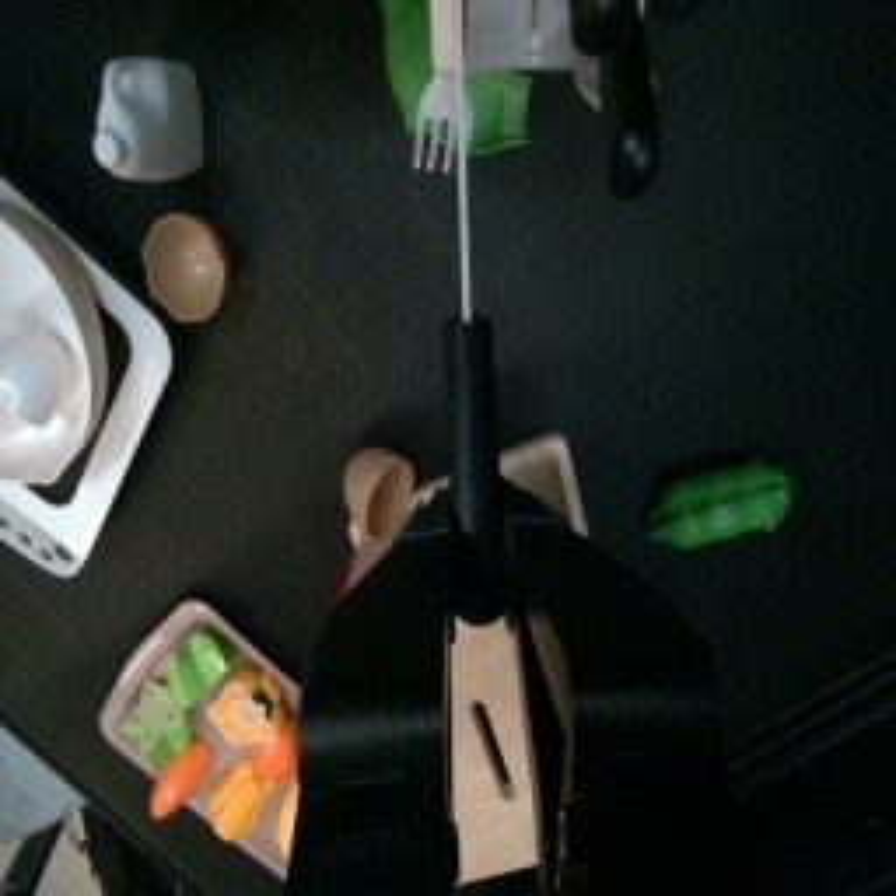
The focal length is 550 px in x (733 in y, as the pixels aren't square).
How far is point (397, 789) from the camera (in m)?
0.071
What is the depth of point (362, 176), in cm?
29.8
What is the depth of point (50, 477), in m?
0.297
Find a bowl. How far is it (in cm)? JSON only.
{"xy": [183, 260], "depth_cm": 29.1}
